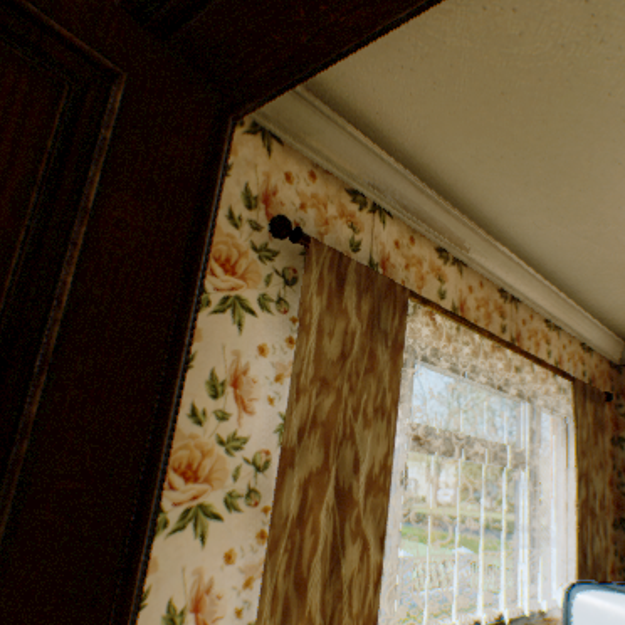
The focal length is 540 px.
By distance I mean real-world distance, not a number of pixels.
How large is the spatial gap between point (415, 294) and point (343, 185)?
697 mm

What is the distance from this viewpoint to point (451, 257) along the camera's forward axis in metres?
3.41

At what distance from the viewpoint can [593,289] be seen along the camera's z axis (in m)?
4.22

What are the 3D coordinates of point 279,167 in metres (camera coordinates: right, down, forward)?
(-0.13, -0.66, 2.49)

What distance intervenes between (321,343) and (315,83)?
1.17 meters

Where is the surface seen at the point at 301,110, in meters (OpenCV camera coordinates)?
(-0.03, -0.93, 2.52)

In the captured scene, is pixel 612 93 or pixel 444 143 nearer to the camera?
pixel 612 93

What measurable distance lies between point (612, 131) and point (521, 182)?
582mm

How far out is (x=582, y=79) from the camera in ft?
7.05

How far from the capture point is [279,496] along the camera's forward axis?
2.13 meters

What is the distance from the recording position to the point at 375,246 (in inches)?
114

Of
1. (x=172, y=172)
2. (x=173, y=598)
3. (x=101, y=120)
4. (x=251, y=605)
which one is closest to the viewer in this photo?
(x=101, y=120)

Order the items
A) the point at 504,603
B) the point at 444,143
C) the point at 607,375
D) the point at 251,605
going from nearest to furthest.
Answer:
the point at 251,605 → the point at 444,143 → the point at 607,375 → the point at 504,603

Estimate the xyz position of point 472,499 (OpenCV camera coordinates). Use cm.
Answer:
(2018, 2333, 6443)

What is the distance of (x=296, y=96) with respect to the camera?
8.10 ft

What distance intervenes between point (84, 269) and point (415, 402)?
2759 inches

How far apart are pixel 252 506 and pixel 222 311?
2.57 feet

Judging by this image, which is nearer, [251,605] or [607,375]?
[251,605]

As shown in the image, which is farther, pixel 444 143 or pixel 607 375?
pixel 607 375

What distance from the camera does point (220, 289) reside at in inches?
86.4

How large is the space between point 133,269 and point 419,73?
1806 millimetres

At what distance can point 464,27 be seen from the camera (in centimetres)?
202

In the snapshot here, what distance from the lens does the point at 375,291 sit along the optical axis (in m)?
2.67
